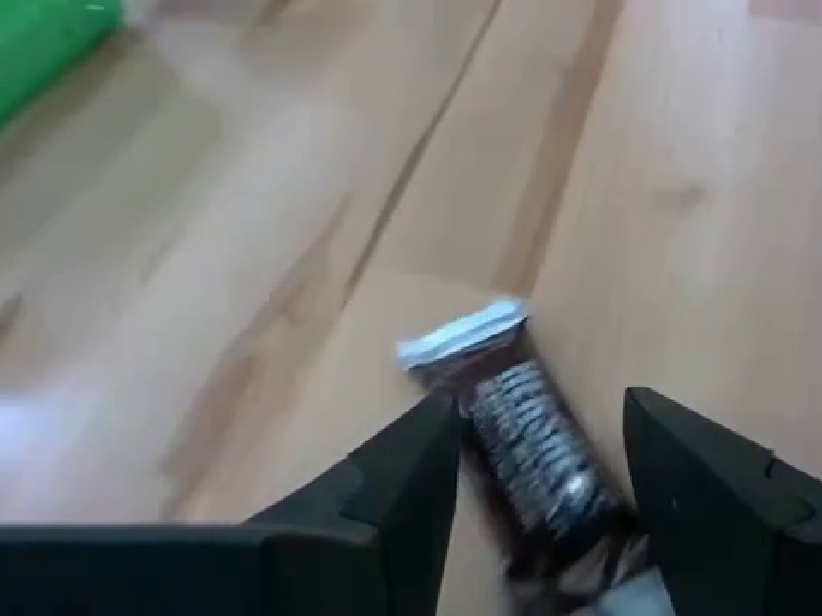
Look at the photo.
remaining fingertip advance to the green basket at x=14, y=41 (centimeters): 9
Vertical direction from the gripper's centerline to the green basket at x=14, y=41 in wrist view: up
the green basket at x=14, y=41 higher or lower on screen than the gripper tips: higher
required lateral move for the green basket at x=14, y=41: left
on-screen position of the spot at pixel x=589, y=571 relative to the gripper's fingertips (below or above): below
